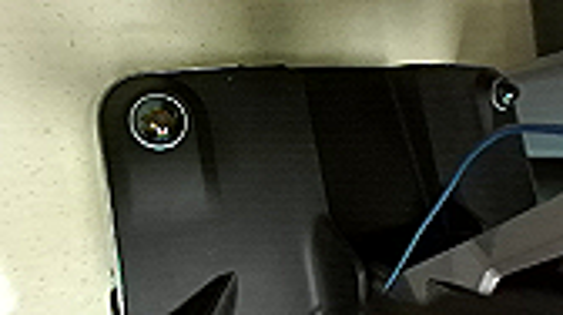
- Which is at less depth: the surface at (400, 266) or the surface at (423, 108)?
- the surface at (400, 266)
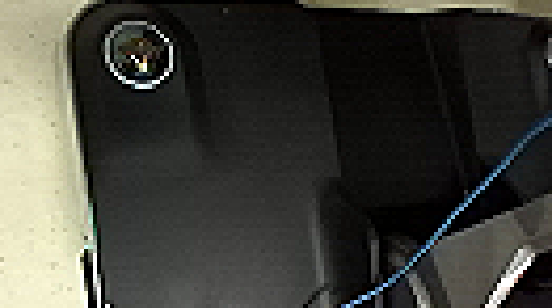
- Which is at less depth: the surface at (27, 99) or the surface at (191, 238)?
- the surface at (191, 238)
